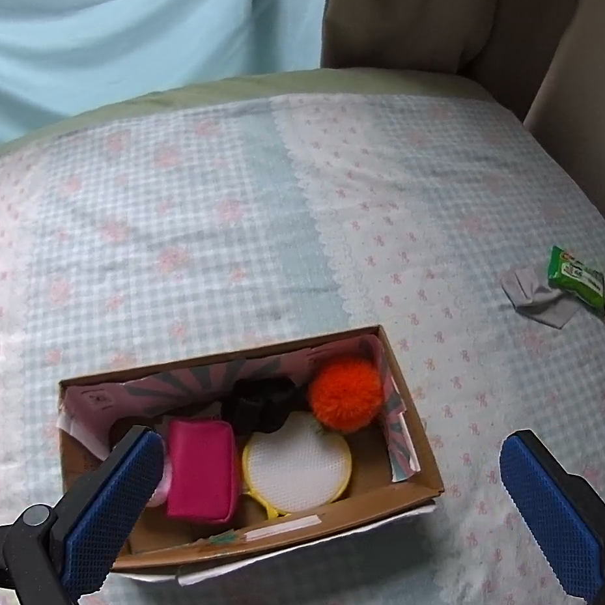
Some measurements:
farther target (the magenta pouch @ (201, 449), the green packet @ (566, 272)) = The green packet
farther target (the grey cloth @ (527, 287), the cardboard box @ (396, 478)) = The grey cloth
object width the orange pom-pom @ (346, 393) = 71mm
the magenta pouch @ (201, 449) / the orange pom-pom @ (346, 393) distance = 146mm
